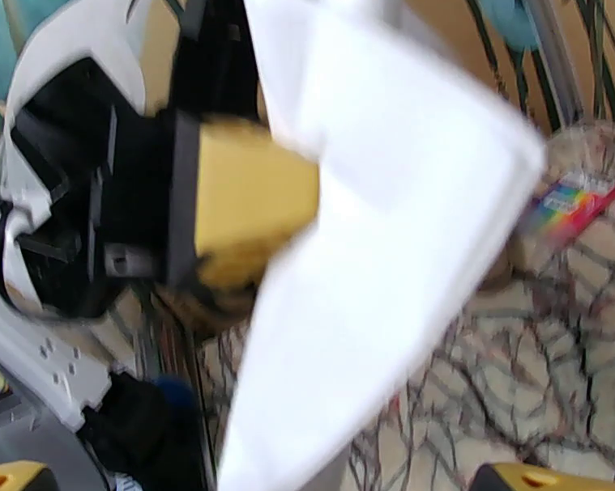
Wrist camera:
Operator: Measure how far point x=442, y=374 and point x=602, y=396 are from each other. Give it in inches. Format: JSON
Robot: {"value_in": 6.7}
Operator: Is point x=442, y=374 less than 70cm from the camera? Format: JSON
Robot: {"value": true}
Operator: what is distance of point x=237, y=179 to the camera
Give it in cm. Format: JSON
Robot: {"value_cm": 14.8}
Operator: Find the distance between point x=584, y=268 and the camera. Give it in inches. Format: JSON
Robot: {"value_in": 20.9}
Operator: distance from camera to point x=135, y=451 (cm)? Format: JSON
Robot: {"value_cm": 45.9}
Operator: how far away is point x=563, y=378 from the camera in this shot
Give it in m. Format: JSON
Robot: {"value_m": 0.437}
